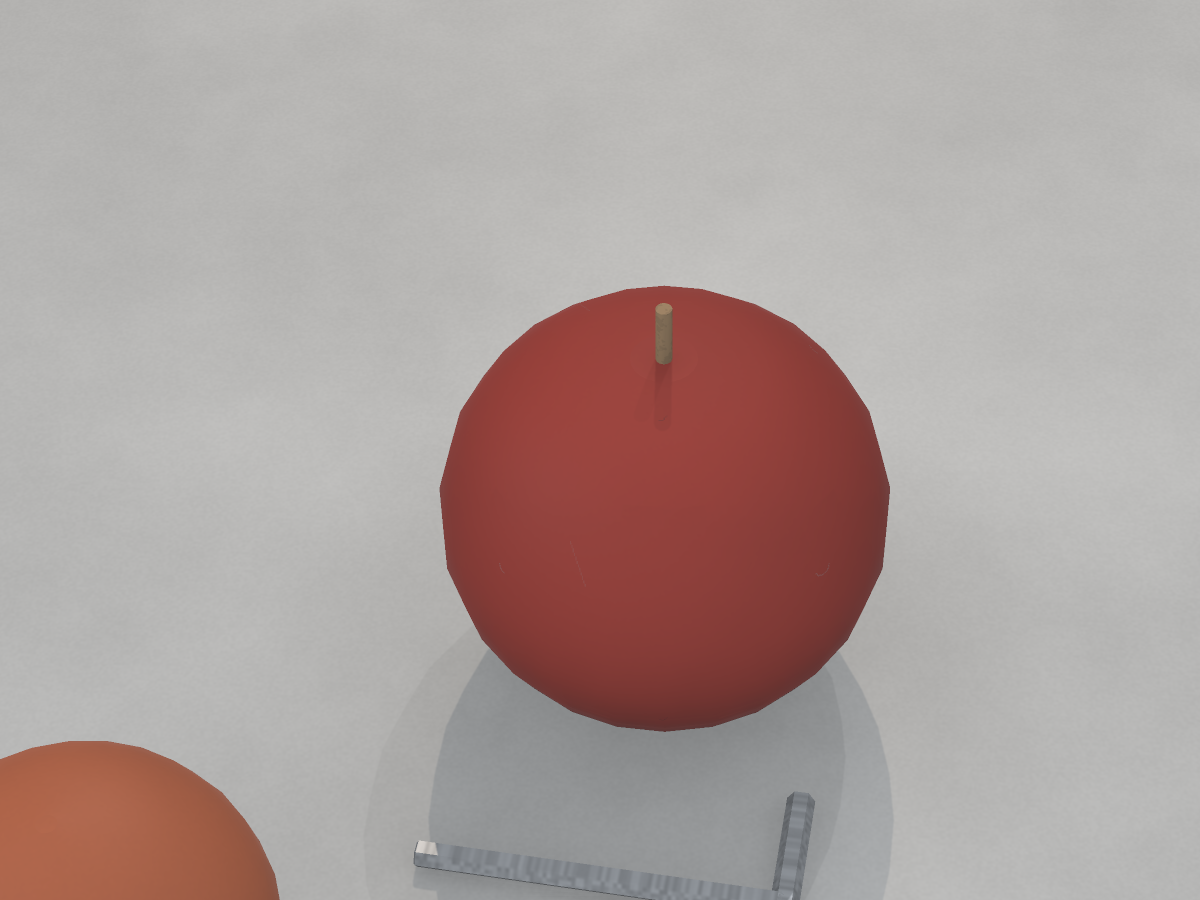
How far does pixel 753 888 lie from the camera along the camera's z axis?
39.9 centimetres

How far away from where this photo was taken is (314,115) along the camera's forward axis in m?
0.538

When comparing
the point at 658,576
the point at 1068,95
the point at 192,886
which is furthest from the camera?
the point at 1068,95

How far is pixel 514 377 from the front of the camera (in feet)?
1.308

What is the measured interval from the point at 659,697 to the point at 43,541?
12.6 cm

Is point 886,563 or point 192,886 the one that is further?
point 886,563

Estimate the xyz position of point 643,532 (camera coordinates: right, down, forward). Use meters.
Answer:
(0.006, 0.012, 0.381)

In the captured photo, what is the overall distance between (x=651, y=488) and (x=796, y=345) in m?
0.038

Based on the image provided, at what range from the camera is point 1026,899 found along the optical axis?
1.317 feet

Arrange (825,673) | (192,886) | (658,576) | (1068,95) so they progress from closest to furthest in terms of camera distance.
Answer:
(192,886)
(658,576)
(825,673)
(1068,95)

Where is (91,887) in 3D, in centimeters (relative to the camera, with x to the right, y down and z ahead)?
(-6.6, 5.7, 34.1)

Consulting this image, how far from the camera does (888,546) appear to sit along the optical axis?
0.453m

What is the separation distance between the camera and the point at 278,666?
43.7cm

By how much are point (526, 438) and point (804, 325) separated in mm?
116

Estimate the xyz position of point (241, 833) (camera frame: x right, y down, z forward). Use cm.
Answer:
(-5.0, 5.3, 36.2)

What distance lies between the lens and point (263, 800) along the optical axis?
41.7 cm

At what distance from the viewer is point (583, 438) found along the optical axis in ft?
1.264

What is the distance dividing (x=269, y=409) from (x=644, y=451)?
118 millimetres

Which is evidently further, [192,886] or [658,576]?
[658,576]

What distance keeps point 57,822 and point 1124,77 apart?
0.296 meters

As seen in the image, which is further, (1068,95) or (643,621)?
(1068,95)

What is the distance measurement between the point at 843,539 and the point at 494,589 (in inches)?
2.09

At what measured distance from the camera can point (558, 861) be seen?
0.403 m
